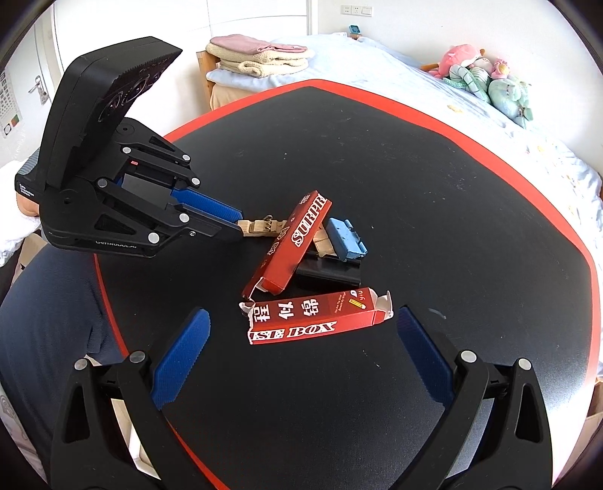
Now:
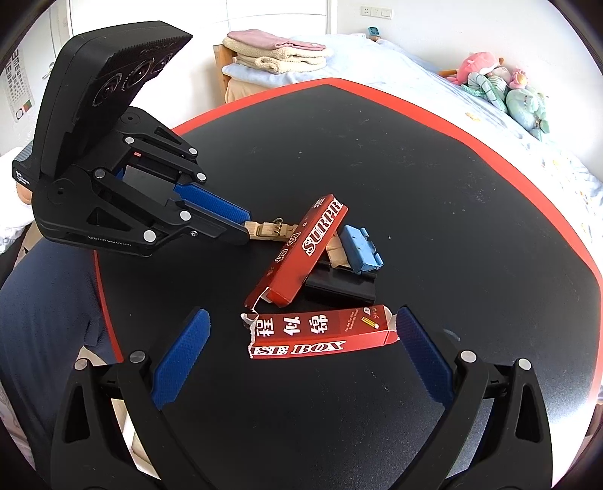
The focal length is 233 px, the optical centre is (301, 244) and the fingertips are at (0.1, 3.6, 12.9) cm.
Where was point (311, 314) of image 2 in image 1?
[303, 299]
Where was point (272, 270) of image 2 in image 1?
[265, 262]
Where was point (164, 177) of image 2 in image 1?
[161, 183]
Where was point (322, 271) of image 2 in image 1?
[311, 260]
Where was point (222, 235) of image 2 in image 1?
[218, 233]
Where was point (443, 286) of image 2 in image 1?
[426, 269]
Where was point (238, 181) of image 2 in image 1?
[229, 183]
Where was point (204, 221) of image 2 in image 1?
[201, 221]
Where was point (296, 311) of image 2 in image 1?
[289, 297]
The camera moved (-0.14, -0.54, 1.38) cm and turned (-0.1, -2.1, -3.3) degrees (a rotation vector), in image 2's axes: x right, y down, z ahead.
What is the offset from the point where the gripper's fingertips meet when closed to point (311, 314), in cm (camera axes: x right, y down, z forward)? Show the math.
In image 1: (303, 299)
Lens distortion: too large to triangulate
Depth by eye ≈ 11.9 cm
Right of the camera ≈ 0.6 cm
Down from the camera ≈ 3.7 cm
Offset = (right, down, depth) − fingertips = (0.6, 3.7, 11.9) − (0.1, 3.6, 12.9) = (0.5, 0.1, -1.0) cm
Between the fingers? yes
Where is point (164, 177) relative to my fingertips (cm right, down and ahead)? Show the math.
In image 1: (161, 183)
Lens distortion: too large to triangulate
Depth by eye ≈ 14.2 cm
Right of the camera ≈ -9.9 cm
Down from the camera ≈ -4.8 cm
Offset = (right, down, depth) − fingertips = (-9.9, -4.8, 14.2) − (0.1, 3.6, 12.9) = (-10.0, -8.4, 1.3) cm
Between the fingers? no
